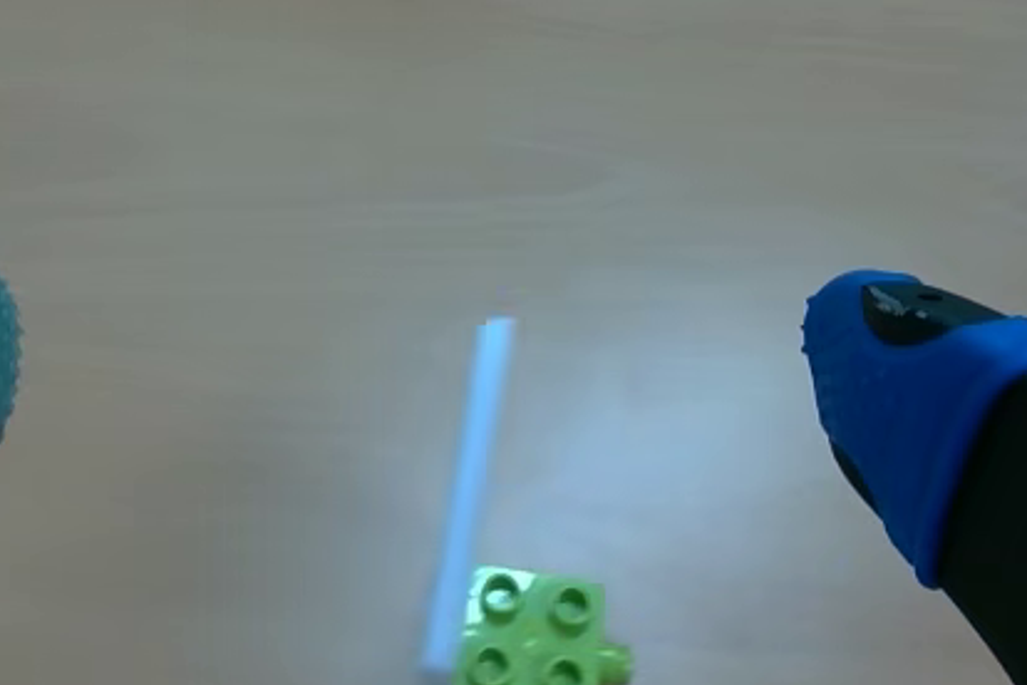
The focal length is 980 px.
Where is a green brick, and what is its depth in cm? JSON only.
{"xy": [537, 651], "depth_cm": 22.8}
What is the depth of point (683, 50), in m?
0.387
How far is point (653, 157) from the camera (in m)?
0.349
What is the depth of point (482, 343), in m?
0.294
